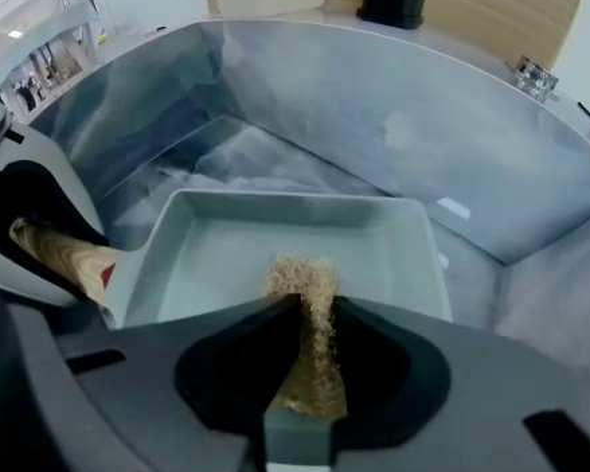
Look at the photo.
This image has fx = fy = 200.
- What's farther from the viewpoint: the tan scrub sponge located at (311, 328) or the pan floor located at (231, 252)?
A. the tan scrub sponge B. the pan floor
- B
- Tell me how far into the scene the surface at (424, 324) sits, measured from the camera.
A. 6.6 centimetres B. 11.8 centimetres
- A
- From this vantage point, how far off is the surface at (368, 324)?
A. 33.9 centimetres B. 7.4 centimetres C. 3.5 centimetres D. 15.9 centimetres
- B
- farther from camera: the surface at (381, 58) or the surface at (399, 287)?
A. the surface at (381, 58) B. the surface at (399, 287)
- B
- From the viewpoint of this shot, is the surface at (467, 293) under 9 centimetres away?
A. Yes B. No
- B
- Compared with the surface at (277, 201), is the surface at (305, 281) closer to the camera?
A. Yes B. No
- A
